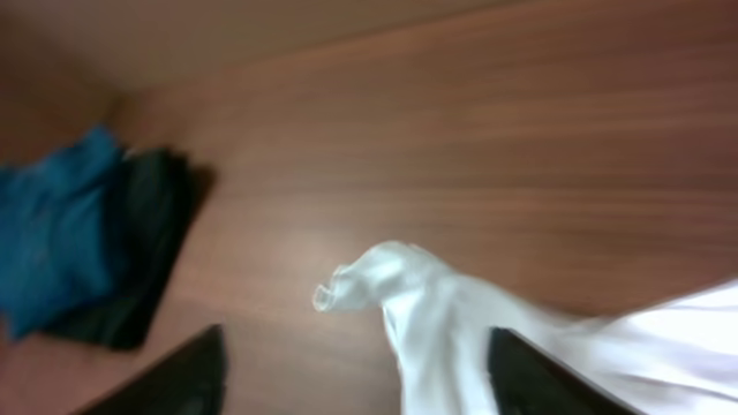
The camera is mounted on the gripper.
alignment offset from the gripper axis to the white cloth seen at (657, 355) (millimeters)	right by 182, down by 110
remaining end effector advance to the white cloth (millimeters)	102
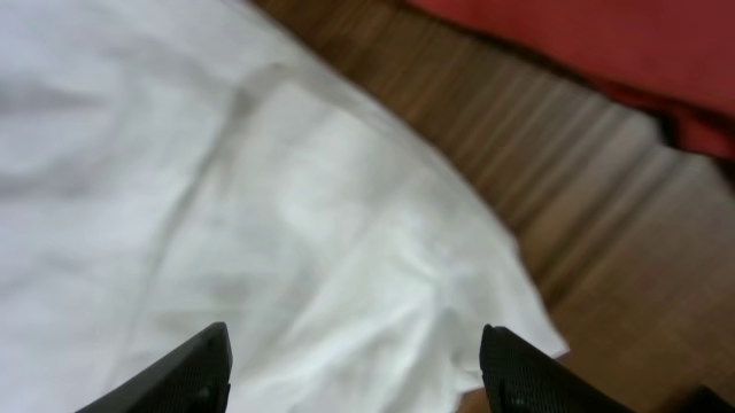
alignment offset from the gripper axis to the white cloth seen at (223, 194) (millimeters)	left by 61, up by 8
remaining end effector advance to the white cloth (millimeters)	77
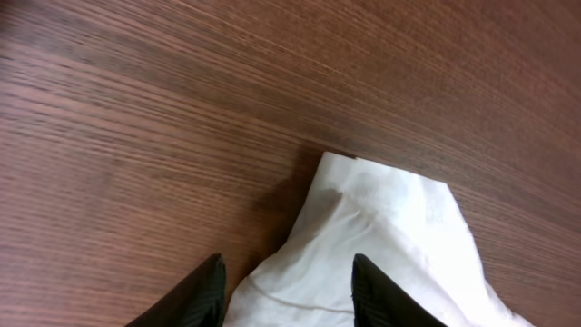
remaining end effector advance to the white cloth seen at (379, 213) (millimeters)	62
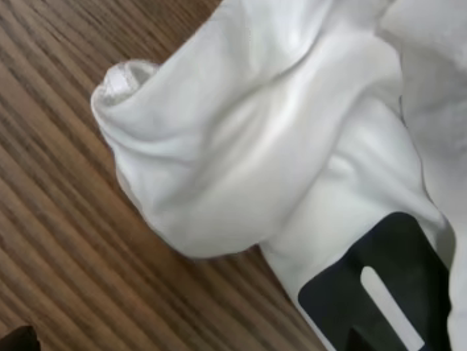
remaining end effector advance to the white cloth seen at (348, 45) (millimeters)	50
